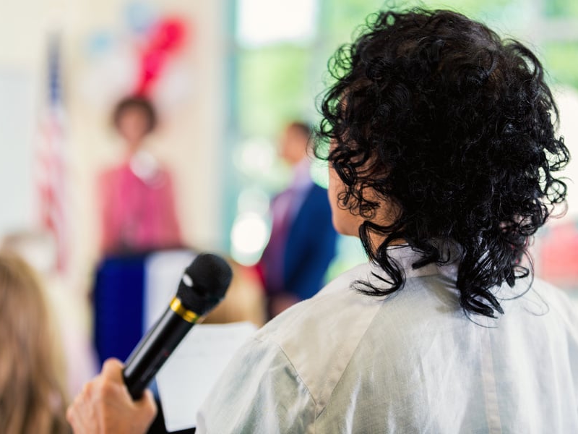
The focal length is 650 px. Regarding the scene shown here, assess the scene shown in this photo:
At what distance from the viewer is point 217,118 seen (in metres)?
4.85

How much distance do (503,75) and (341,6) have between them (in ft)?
13.4

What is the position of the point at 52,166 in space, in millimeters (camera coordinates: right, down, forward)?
(-1696, -360, 4638)

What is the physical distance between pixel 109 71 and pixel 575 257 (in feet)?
11.5

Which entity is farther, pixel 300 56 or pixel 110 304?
pixel 300 56

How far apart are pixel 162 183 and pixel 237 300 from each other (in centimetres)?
309

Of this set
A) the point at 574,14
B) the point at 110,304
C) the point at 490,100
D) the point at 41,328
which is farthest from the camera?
the point at 574,14

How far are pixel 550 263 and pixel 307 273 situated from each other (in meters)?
1.94

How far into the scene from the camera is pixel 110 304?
1907mm

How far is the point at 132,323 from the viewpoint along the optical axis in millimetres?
1904

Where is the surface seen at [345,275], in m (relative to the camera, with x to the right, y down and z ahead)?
(0.07, 0.07, 0.79)

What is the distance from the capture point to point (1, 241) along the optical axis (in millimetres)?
3042

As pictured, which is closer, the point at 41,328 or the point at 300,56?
the point at 41,328

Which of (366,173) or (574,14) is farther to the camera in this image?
(574,14)

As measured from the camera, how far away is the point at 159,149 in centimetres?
481

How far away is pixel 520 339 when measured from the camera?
837 millimetres

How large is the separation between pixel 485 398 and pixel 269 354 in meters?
0.27

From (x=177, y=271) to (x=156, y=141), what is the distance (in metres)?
3.07

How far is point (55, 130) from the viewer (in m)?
4.68

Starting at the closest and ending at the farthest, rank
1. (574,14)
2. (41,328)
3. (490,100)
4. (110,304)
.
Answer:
(490,100)
(41,328)
(110,304)
(574,14)

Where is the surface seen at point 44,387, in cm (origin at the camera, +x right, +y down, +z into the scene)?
(-60, 41, 158)

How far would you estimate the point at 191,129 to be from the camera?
4.82 metres

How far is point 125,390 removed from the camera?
0.91 m
